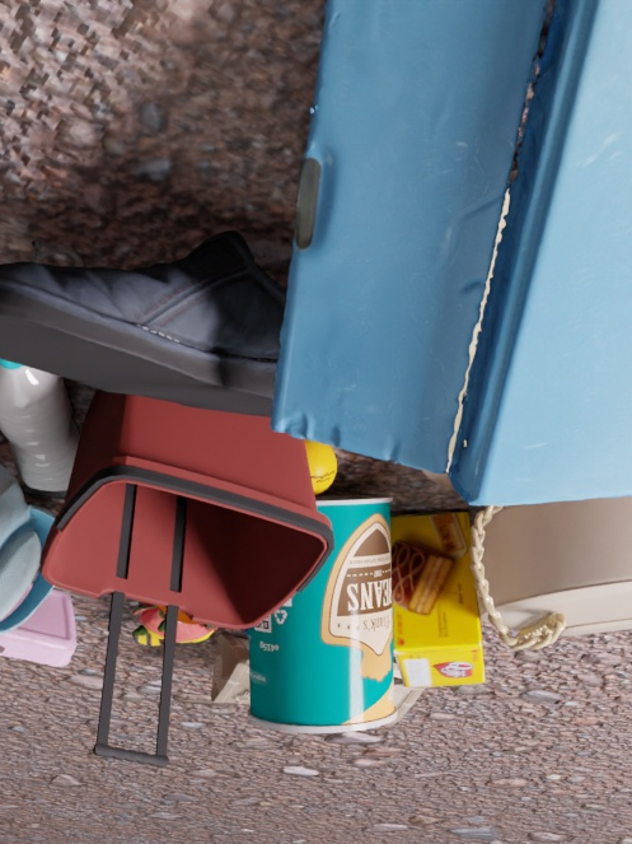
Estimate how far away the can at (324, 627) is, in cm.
77.2
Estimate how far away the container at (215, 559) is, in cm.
65.3
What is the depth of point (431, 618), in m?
0.812
